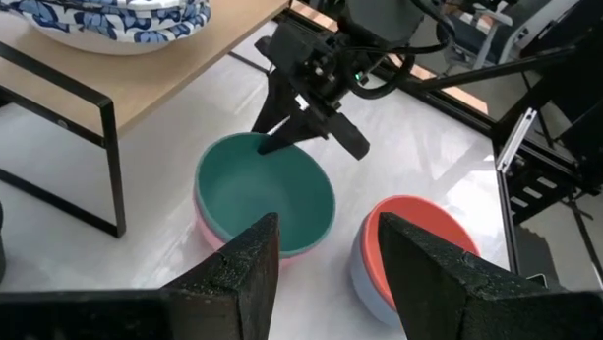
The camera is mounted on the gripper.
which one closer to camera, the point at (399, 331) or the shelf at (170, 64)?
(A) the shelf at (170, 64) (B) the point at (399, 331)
(A) the shelf at (170, 64)
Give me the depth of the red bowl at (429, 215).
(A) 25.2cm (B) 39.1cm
(B) 39.1cm
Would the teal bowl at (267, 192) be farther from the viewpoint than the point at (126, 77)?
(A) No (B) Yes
(B) Yes
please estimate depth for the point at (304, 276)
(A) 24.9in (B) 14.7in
(B) 14.7in
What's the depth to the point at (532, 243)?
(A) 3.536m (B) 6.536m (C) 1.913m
(C) 1.913m
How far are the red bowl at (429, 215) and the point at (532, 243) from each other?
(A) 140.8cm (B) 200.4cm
(B) 200.4cm
